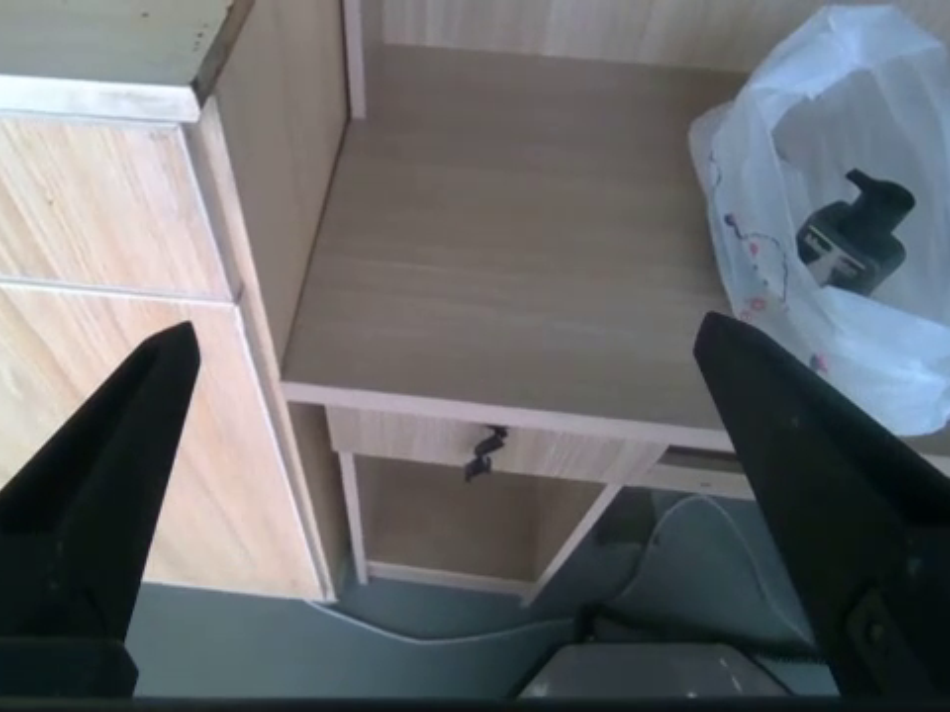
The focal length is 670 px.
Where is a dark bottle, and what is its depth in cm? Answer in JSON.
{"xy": [852, 254], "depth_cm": 46.7}
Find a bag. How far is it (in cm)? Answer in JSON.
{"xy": [848, 105], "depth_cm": 60.1}
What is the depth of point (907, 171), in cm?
53.7
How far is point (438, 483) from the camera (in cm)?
110.5
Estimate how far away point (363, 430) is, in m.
0.59
